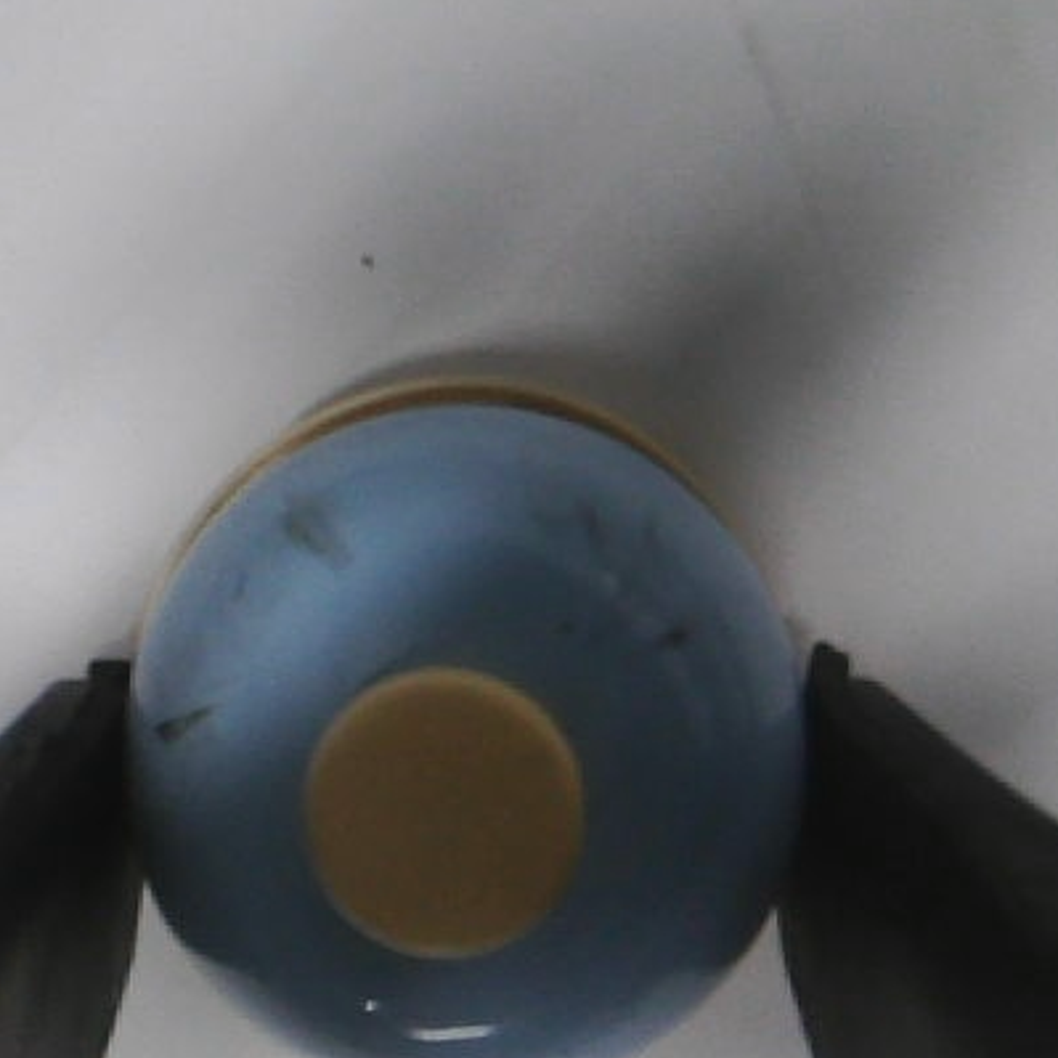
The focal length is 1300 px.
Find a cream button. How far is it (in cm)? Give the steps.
Position in the image: (441, 810)
Opposite edges: (444, 669), (444, 958)
Span in pixels = 958 - 669 = 289 px
True span ≈ 2.0 cm
Depth = focal length × true span / span in pixels = 1300 × 2.0 / 289 = 9.0 cm
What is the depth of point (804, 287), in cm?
13.2
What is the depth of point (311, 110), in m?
0.134
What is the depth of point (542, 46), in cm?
13.3
